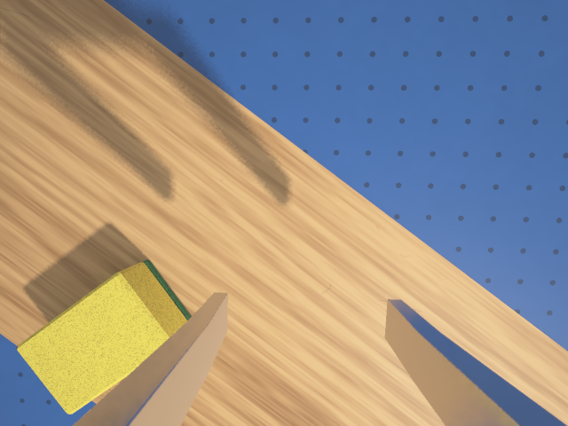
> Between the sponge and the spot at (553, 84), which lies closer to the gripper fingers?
sponge
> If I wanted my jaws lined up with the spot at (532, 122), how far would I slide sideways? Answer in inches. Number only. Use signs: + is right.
6.5
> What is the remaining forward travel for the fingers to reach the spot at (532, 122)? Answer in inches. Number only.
2.7
